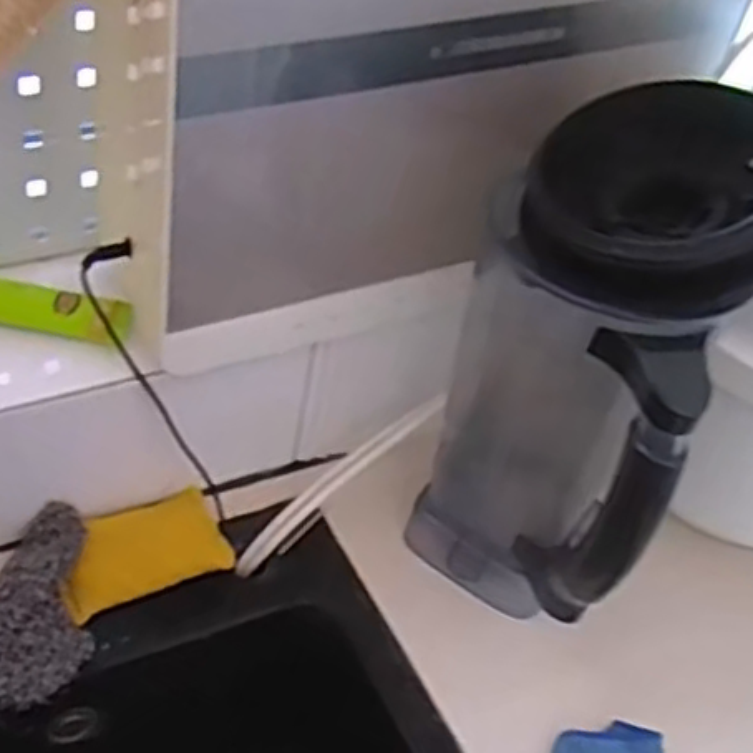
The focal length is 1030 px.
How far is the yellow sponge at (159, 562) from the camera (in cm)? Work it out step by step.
Endpoints: (65, 599), (226, 539)
Real size ≈ 11.9 cm
Apparent size = √((226 - 65)² + (599 - 539)²) = 172 px
Distance from the camera = focal length · real size / apparent size = 1030 · 11.9 / 172 = 71.3 cm
